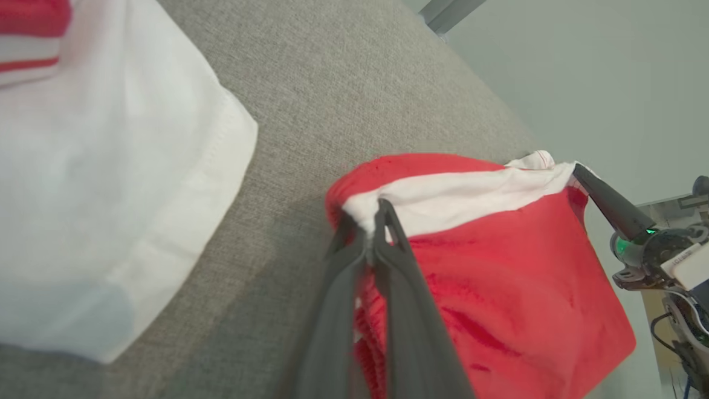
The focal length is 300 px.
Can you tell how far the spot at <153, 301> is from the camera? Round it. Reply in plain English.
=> The spot at <153, 301> lies at roughly 9 cm from the camera.
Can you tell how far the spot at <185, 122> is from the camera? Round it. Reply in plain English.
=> The spot at <185, 122> lies at roughly 10 cm from the camera.
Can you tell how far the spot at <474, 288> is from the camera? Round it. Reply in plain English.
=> The spot at <474, 288> lies at roughly 15 cm from the camera.
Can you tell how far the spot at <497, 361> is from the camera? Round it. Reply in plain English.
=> The spot at <497, 361> lies at roughly 16 cm from the camera.
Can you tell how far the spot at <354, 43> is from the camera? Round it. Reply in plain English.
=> The spot at <354, 43> lies at roughly 19 cm from the camera.
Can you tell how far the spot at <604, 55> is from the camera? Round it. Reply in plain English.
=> The spot at <604, 55> lies at roughly 56 cm from the camera.
